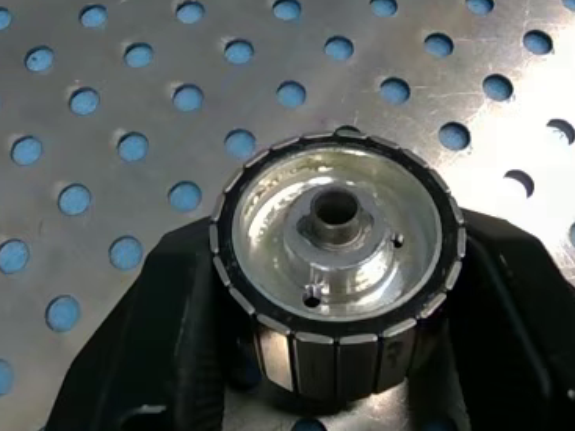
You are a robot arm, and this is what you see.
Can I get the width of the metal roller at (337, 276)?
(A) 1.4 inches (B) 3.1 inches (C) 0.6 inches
(A)
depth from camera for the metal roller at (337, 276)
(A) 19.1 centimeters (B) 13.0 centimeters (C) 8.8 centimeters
(C)
